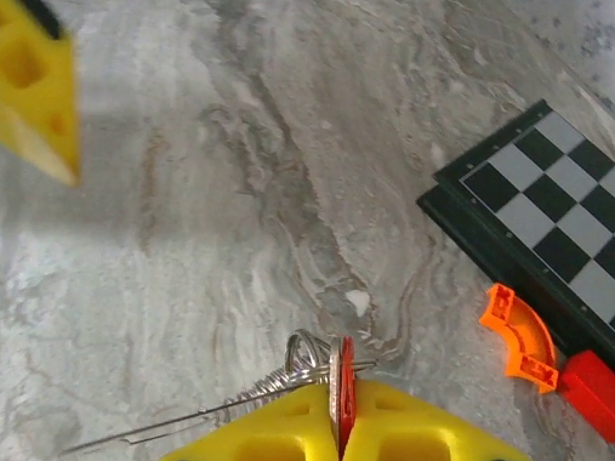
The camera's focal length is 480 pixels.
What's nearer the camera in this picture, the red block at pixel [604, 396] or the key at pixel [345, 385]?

key

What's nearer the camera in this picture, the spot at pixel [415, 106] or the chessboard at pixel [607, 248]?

chessboard at pixel [607, 248]

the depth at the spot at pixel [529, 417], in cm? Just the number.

34

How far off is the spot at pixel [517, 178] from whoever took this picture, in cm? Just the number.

41

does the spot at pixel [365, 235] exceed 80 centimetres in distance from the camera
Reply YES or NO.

NO

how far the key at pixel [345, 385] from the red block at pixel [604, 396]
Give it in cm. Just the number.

34

